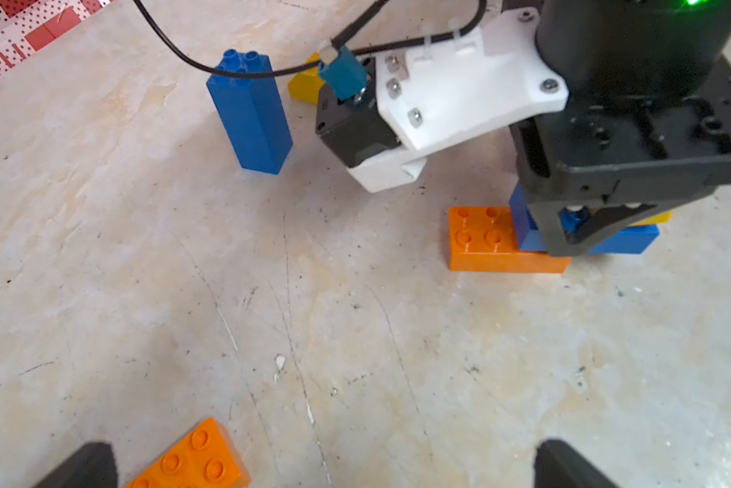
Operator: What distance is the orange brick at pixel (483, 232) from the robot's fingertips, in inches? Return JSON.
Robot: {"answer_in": 7.4}
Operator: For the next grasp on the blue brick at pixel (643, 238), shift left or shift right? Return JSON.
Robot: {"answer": "right"}
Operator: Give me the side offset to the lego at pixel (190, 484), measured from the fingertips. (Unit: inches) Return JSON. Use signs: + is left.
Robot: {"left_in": 2.3}
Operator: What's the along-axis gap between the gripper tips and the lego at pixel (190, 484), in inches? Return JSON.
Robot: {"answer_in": 2.5}
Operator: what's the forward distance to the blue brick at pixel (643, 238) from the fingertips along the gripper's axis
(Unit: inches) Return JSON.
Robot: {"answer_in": 5.2}
